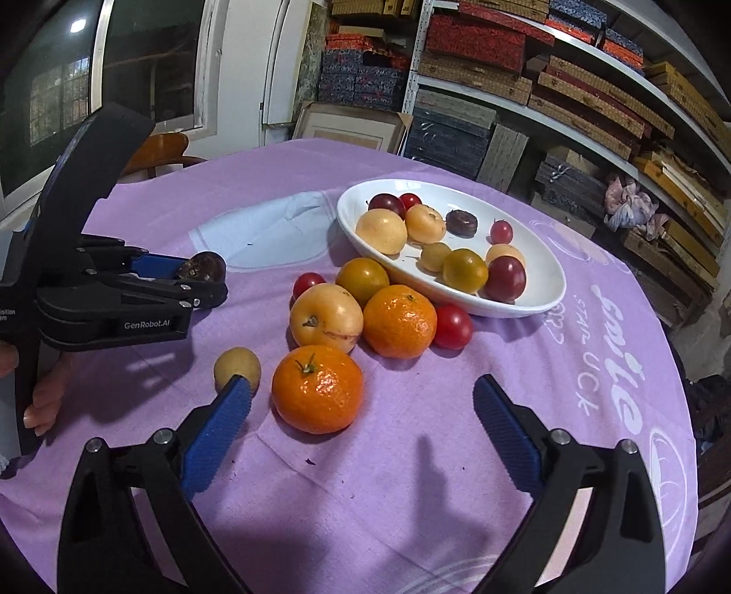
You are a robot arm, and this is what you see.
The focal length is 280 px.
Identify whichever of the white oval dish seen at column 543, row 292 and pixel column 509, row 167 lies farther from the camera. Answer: Pixel column 509, row 167
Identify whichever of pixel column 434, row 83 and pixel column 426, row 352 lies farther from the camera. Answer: Pixel column 434, row 83
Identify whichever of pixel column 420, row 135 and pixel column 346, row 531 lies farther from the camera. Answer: Pixel column 420, row 135
